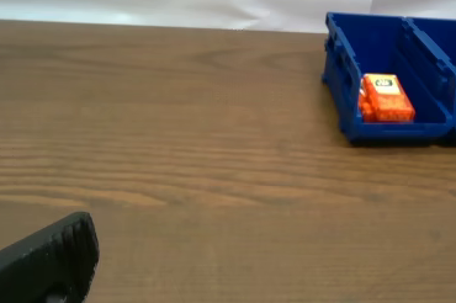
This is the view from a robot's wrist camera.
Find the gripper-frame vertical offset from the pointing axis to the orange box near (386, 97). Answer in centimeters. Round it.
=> Down 10 cm.
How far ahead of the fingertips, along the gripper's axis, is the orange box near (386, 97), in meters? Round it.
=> About 0.28 m.
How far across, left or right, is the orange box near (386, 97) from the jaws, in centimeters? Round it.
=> Right 8 cm.
